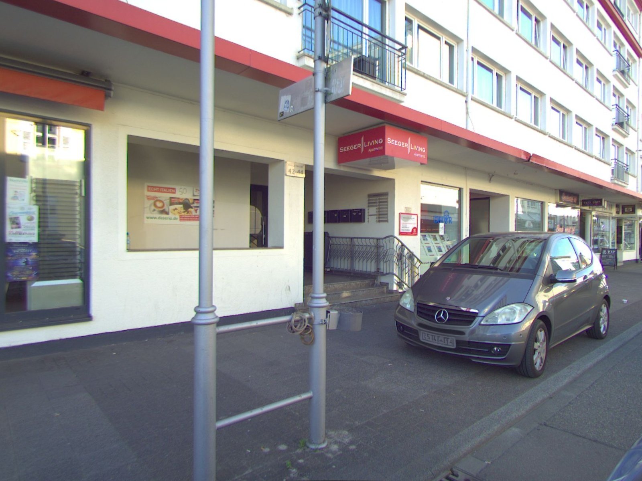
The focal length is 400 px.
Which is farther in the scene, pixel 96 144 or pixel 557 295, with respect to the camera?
pixel 96 144

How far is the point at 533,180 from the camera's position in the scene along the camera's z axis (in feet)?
45.4

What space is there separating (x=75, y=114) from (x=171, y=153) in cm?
277

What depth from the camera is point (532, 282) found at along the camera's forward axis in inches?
174

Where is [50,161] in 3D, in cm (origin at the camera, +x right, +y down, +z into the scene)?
(-332, -94, 501)

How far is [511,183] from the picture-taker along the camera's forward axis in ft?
42.0

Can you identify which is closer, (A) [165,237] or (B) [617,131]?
(A) [165,237]

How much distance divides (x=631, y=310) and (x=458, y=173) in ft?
16.1

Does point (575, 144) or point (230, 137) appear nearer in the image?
point (230, 137)

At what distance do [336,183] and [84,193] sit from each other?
6.41 m

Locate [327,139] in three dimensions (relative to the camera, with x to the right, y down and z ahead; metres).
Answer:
(0.05, -0.70, 2.84)

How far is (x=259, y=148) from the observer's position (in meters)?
6.65

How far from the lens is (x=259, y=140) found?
6.57 m

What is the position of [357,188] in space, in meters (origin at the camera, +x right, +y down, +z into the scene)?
(0.91, -1.25, 9.94)

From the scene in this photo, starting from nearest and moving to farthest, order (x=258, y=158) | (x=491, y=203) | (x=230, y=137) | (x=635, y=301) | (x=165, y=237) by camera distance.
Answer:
(x=230, y=137) < (x=258, y=158) < (x=165, y=237) < (x=635, y=301) < (x=491, y=203)

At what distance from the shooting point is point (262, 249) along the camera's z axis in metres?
6.75

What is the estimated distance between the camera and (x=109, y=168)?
23.0 ft

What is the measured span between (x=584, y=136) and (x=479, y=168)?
10635 millimetres

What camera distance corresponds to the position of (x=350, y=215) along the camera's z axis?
32.4 feet

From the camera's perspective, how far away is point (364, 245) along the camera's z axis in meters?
9.75

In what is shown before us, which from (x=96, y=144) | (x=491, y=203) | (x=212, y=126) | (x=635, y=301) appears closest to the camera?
(x=212, y=126)

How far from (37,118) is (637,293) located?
44.3 ft

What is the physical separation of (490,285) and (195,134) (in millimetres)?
4543
